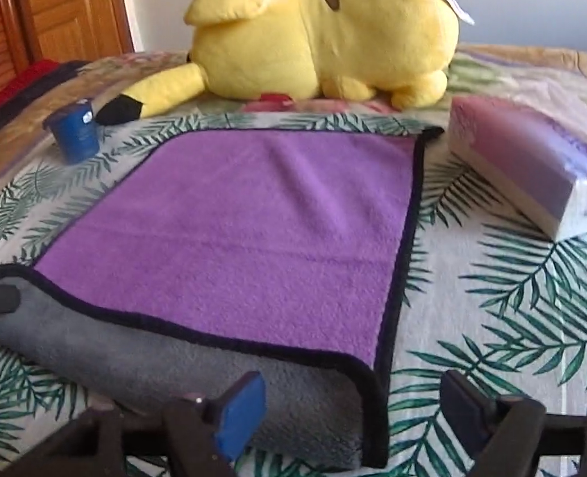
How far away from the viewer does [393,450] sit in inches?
6.53

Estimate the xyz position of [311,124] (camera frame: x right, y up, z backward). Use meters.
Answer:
(0.018, 0.124, -0.445)

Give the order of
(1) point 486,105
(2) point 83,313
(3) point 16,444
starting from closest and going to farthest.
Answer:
(3) point 16,444 → (2) point 83,313 → (1) point 486,105

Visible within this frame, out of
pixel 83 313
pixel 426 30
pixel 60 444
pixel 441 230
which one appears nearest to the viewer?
pixel 60 444

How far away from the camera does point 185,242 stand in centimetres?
30.1

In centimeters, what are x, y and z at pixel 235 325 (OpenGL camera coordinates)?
(-3.4, -4.8, -23.3)

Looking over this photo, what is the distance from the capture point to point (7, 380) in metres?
0.222

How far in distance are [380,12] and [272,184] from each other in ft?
0.975

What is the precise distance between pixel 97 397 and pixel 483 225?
0.278 meters

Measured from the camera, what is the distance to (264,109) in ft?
1.751

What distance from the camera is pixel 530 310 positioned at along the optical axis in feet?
0.709

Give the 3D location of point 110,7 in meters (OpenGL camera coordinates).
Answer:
(-0.846, 1.036, -1.543)

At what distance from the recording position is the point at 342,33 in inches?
19.79

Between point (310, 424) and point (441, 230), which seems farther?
point (441, 230)

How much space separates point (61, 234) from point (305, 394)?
0.278 metres

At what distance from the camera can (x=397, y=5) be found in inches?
18.08

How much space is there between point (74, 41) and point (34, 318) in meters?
1.650

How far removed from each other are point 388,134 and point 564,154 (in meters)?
0.198

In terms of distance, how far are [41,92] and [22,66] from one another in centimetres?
14.2

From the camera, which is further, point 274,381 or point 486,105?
point 486,105

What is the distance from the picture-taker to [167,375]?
197 mm

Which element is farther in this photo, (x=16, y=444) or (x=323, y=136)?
(x=323, y=136)

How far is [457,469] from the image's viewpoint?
15.3 cm
